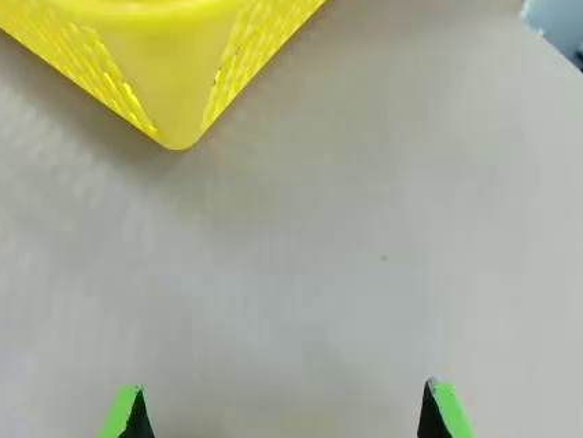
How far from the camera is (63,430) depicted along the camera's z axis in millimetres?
221

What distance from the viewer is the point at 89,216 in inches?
9.82

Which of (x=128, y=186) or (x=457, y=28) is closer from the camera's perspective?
(x=128, y=186)

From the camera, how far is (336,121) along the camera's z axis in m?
0.283

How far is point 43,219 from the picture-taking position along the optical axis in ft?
0.804

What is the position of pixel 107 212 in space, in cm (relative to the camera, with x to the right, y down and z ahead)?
(-9.7, -0.4, 25.1)

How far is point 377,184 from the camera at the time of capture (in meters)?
0.278

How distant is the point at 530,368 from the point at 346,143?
0.570 ft

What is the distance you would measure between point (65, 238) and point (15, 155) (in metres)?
0.059

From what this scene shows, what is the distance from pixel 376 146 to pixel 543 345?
159 mm

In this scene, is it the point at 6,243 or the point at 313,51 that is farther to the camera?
the point at 313,51

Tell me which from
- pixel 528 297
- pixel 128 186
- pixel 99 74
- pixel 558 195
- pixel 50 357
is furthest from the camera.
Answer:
pixel 558 195

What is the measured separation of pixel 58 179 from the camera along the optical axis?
25.1cm

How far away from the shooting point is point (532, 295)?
0.913 feet

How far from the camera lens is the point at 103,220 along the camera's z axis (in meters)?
0.250

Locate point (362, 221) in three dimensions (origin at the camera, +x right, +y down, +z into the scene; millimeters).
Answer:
(39, 1, 272)

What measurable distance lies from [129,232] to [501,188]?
219 millimetres

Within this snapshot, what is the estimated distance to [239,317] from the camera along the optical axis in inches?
9.82

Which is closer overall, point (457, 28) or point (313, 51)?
point (313, 51)

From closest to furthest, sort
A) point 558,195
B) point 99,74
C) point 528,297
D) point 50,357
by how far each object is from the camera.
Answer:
point 99,74
point 50,357
point 528,297
point 558,195

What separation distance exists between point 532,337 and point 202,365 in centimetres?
19.4

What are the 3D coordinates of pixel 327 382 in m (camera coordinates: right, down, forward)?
(0.019, 0.084, 0.248)

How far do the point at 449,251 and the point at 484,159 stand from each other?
6.5cm
